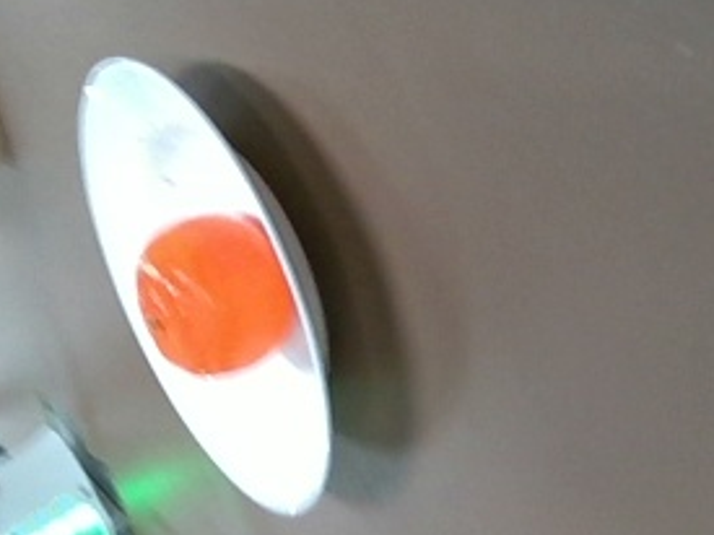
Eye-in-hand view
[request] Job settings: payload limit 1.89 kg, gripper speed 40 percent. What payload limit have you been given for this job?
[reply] 1.89 kg
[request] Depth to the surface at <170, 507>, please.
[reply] about 0.785 m
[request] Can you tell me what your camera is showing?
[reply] A round, bright orange object that looks like a fruit, possibly wrapped in clear plastic, sits on a white dish on a grey-brown surface, with part of a device and a green glow at the lower left.
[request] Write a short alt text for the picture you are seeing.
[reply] A round orange object on a white dish, resting on a plain brownish surface.
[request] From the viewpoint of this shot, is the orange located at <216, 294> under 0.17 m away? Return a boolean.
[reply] false
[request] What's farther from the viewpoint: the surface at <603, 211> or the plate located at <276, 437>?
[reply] the plate located at <276, 437>
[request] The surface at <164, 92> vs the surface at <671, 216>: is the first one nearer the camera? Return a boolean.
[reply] false
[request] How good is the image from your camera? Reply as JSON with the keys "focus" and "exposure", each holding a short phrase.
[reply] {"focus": "soft and blurry", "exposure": "overexposed on the white areas"}
